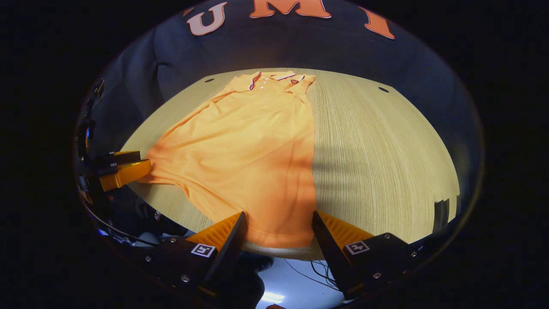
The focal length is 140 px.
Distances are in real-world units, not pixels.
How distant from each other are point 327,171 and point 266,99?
24.4cm

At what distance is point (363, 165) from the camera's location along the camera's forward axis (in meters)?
0.170

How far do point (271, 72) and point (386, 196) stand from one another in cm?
58.5

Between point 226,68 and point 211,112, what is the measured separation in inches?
21.45

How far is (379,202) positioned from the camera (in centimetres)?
13.0

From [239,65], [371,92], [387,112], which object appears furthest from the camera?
[239,65]

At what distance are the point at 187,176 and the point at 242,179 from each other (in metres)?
0.093

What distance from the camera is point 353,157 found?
18.0 cm

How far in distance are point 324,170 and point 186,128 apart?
29.2 centimetres

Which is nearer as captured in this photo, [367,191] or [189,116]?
[367,191]

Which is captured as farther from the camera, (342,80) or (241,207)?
(342,80)

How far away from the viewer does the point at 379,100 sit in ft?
1.004

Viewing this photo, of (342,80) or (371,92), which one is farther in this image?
(342,80)

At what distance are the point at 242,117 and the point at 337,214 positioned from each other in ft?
0.823

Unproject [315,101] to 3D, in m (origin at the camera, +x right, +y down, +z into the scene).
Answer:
(0.095, -0.150, 0.291)

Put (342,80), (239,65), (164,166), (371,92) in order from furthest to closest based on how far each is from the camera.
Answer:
1. (239,65)
2. (342,80)
3. (371,92)
4. (164,166)

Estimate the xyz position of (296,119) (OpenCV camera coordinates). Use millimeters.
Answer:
(38, -79, 242)

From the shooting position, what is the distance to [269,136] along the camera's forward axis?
21.8 cm

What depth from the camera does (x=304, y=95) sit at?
0.302 m

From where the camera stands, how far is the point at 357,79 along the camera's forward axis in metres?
0.444

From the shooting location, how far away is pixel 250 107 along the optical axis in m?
0.289

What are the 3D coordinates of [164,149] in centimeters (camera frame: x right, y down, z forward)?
(-23.6, -2.1, 22.2)

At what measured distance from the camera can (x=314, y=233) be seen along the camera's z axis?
121 millimetres
